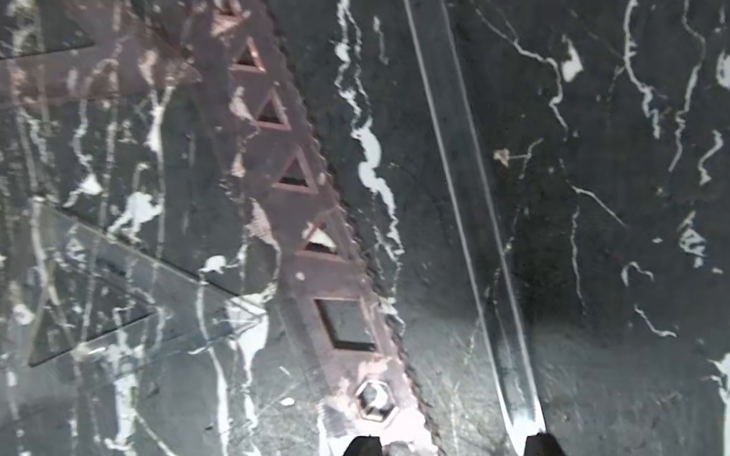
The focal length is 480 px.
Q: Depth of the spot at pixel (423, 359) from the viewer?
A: 151 millimeters
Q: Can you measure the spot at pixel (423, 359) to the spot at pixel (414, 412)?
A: 16 millimeters
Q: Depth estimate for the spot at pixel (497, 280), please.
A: 139 millimeters
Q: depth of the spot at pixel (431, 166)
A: 141 millimeters
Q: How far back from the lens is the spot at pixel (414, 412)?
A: 153 millimeters
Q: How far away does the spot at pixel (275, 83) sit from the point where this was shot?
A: 151 millimeters
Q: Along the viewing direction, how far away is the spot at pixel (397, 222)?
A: 147 millimeters
